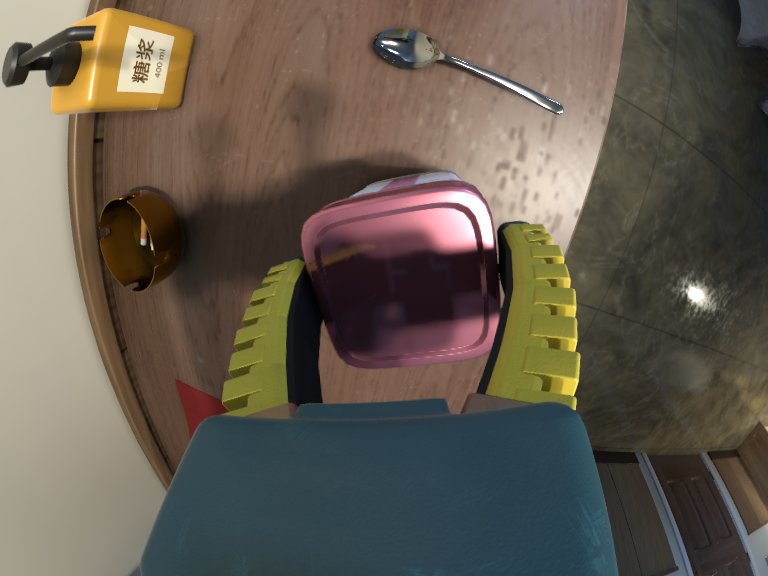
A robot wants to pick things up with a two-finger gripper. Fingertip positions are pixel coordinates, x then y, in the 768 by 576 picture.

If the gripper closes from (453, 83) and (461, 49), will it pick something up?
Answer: Yes

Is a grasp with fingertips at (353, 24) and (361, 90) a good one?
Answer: No

